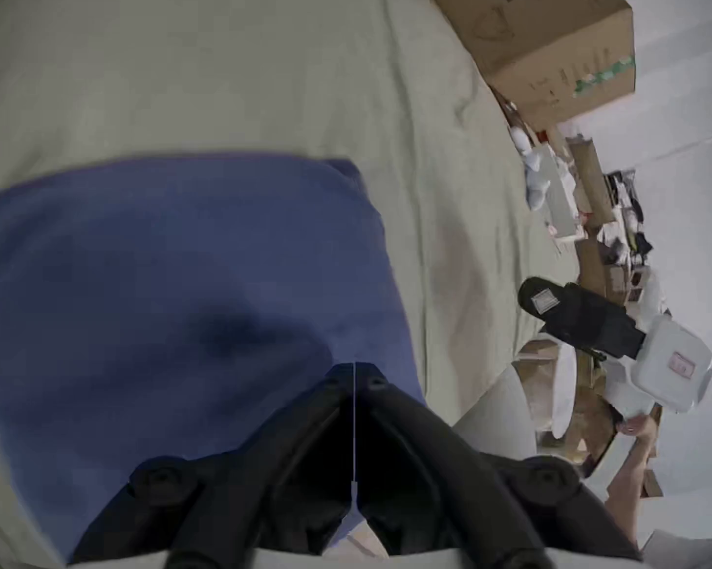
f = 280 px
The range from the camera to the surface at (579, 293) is 199 mm.
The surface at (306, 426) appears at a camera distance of 72 mm.
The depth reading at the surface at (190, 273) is 117 mm.
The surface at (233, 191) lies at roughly 136 mm from the camera.
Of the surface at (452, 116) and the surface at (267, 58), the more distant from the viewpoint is the surface at (452, 116).
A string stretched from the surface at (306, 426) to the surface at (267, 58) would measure 236 mm.
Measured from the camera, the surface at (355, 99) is 211 mm away.
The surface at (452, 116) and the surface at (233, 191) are 341 mm apart.
